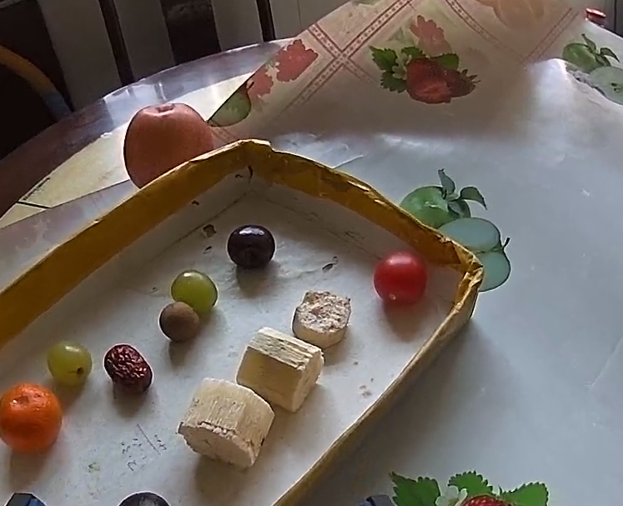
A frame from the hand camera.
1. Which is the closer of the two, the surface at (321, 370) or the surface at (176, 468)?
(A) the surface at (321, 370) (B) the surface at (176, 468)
(B) the surface at (176, 468)
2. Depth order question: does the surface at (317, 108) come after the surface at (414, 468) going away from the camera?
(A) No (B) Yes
(B) Yes
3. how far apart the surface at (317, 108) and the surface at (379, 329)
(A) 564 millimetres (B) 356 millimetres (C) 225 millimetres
(C) 225 millimetres
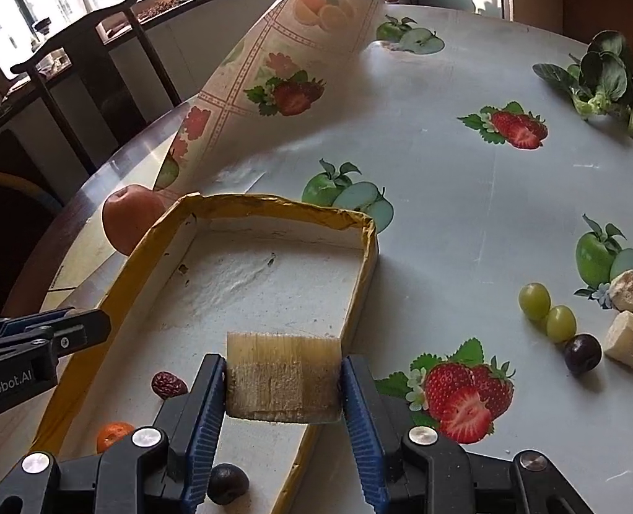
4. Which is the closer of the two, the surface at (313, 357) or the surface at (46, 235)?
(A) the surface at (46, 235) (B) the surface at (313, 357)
(B) the surface at (313, 357)
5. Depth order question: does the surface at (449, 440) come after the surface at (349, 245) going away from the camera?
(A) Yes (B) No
(B) No
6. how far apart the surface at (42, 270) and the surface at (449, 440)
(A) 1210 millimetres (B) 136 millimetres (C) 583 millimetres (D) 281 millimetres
(C) 583 millimetres
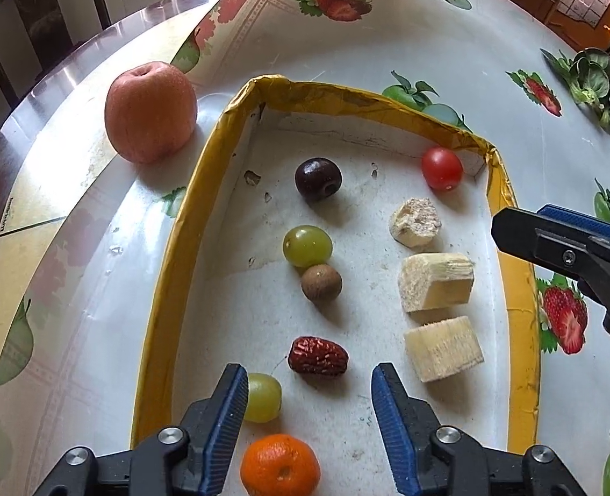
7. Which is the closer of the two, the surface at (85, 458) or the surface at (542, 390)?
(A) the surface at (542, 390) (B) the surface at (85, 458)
(B) the surface at (85, 458)
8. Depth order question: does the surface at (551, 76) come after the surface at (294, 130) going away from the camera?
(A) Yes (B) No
(A) Yes
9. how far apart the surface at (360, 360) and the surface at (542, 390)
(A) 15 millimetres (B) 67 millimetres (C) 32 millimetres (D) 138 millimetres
(D) 138 millimetres
